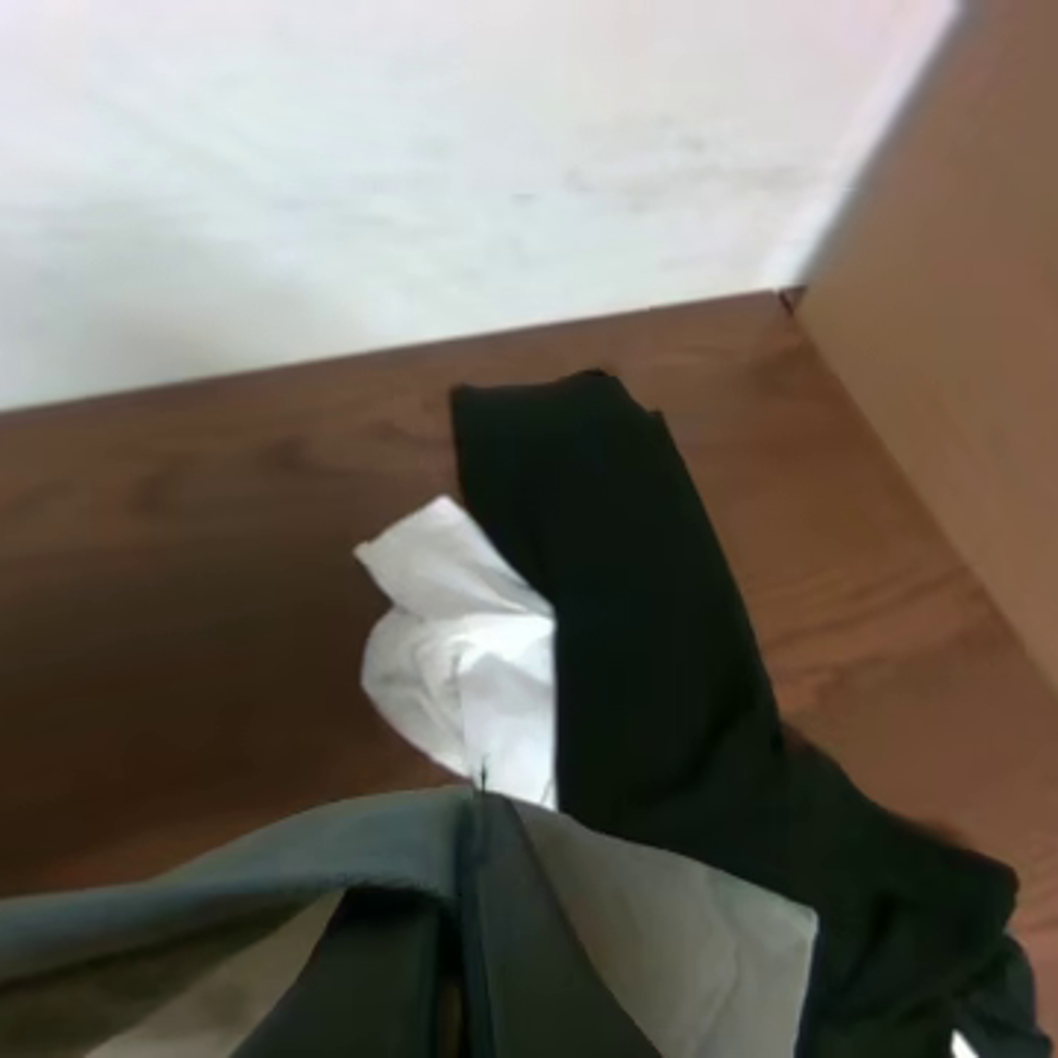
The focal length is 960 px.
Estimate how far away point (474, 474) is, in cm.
67.0
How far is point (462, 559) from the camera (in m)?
0.62
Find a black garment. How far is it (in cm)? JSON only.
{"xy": [686, 777], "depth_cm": 52.3}
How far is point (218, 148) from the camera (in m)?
0.54
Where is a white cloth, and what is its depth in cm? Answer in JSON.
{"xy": [456, 656], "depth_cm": 57.5}
